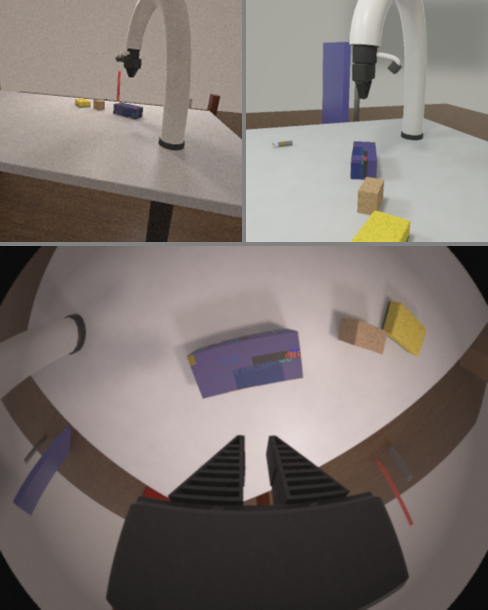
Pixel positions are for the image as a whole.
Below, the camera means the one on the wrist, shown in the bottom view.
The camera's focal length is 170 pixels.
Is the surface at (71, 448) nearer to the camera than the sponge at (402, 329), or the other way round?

the sponge at (402, 329)

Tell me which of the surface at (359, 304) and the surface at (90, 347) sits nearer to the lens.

The surface at (359, 304) is closer to the camera.

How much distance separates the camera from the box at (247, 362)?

Roughly 8.3 in from the viewpoint.

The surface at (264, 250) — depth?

Approximately 5.8 in.

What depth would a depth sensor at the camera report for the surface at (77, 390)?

10.7 in.

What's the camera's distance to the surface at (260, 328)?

That's 9.0 in.

